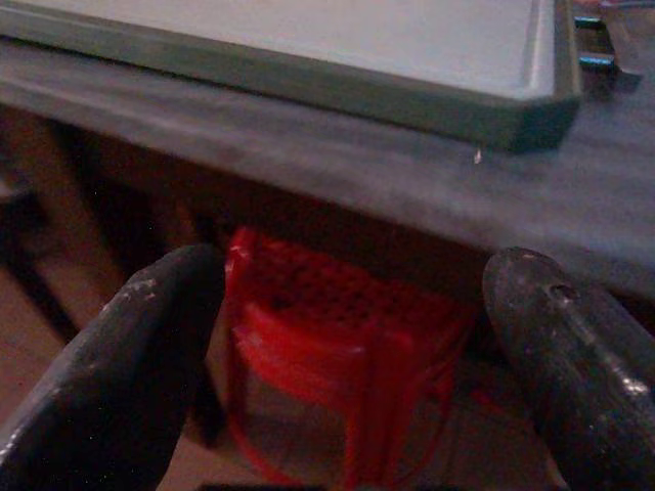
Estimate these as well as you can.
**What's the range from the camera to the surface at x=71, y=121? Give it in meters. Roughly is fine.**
It's roughly 0.20m from the lens.

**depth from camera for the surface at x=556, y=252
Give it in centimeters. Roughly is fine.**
About 14cm.

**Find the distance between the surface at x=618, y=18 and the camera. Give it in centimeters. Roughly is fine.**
Somewhere near 26cm.

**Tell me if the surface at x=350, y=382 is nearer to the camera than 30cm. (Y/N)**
N

